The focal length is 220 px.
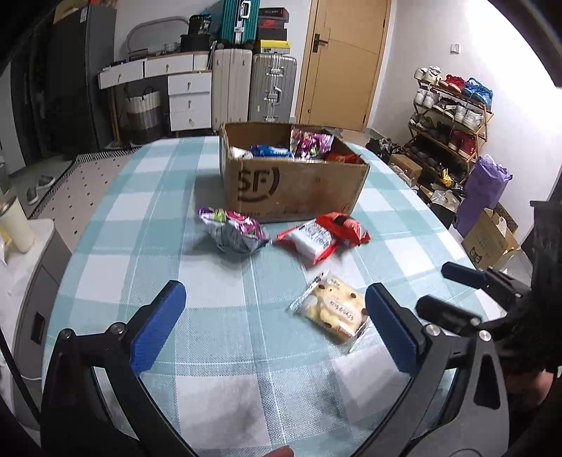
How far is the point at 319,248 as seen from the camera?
0.310 m

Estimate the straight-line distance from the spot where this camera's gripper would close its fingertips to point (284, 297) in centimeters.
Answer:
15.7

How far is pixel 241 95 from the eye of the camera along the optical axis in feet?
5.550

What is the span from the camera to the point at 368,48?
83.85 inches

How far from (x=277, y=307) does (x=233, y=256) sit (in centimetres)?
10.2

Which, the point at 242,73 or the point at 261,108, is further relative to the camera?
the point at 261,108

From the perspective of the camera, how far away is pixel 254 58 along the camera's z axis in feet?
4.996

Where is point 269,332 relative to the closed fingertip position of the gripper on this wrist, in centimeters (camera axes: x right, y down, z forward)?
(-0.7, 9.6, 10.1)

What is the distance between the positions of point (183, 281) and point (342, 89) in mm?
3164

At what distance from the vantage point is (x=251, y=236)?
0.912 feet

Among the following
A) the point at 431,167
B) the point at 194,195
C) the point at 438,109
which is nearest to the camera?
the point at 194,195

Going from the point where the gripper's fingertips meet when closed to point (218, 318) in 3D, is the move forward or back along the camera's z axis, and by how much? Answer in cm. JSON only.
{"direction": "forward", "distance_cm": 10.6}

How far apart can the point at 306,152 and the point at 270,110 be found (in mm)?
1726

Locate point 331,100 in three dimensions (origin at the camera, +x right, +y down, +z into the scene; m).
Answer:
(0.776, -1.684, 2.621)

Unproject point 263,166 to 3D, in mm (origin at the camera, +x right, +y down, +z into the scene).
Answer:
(-16, -76, 296)

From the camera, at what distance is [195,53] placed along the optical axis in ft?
4.361

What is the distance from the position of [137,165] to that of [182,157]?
0.131 m

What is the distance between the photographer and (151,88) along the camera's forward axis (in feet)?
5.602

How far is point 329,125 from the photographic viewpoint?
2.879 m

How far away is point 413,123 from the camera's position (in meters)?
1.752

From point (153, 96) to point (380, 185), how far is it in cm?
203.1

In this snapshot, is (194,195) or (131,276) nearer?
(131,276)

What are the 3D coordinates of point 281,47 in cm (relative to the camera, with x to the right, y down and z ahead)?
(5.5, -164.8, 157.9)

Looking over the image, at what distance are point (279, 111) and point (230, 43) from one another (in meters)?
0.832

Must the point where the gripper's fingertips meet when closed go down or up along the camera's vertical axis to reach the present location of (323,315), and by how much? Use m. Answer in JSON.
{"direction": "down", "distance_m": 0.079}

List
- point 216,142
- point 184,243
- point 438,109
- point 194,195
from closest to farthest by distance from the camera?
point 184,243 → point 194,195 → point 216,142 → point 438,109

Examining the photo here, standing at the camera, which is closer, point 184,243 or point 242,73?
point 184,243
